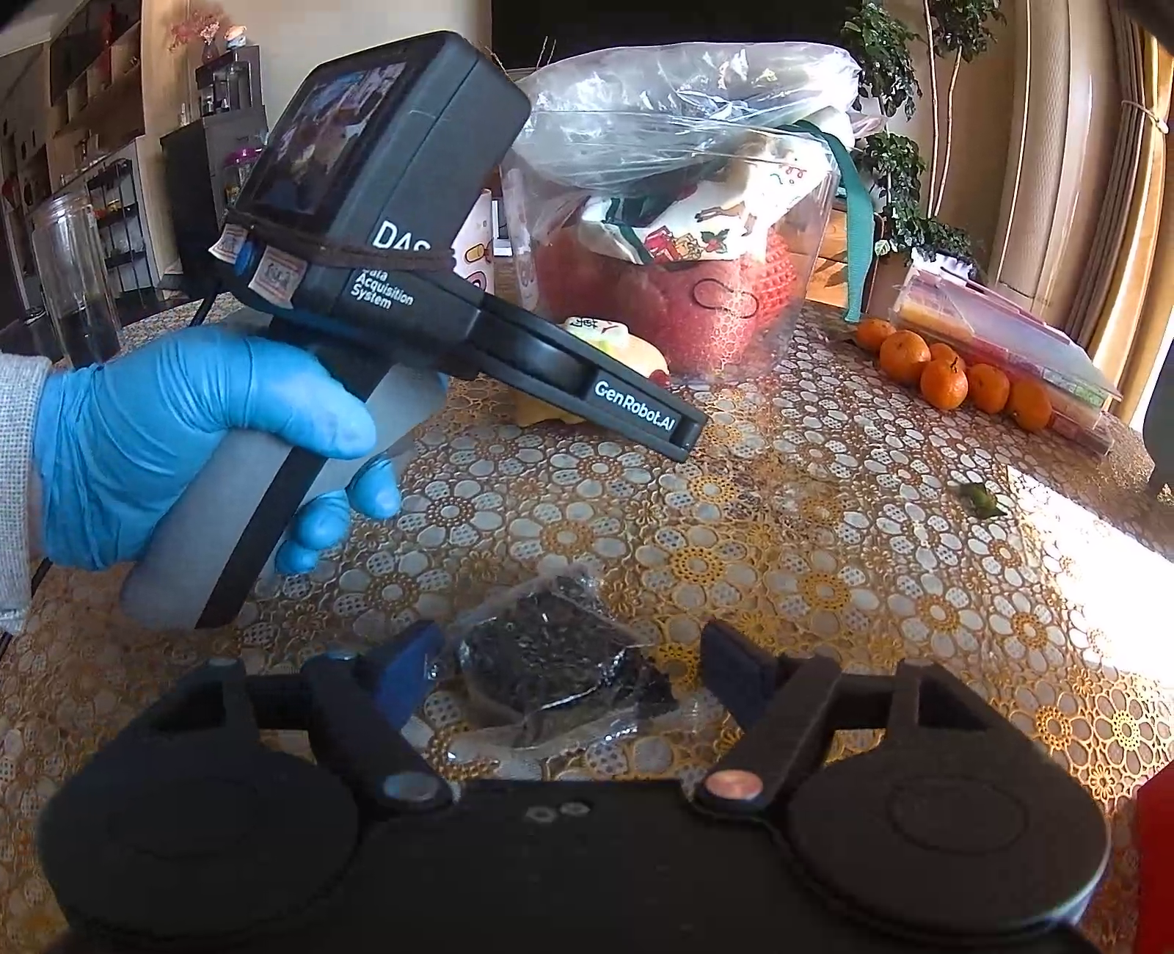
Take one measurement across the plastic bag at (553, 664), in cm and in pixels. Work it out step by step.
Actual size ~ 4.8 cm
Edges: (468, 691), (639, 638)
Size in pixels = sqrt((639 - 468)**2 + (691 - 638)**2) = 179 px
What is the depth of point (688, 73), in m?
0.235
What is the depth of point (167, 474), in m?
0.098
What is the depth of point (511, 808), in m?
0.052
